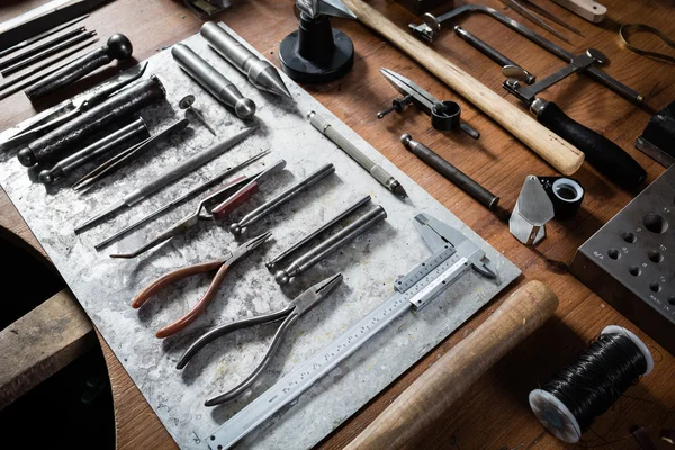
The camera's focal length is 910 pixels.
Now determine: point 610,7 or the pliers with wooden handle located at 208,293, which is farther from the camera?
The farther one is point 610,7.
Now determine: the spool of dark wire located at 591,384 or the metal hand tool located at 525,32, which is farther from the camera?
The farther one is the metal hand tool.
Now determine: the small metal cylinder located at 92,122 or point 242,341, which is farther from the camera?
The farther one is the small metal cylinder located at 92,122.
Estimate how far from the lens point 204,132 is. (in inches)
It's 30.6 inches away.
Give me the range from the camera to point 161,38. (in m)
The depth is 0.862 meters.
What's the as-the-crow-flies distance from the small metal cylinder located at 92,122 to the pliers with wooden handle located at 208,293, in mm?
approx 206 millimeters
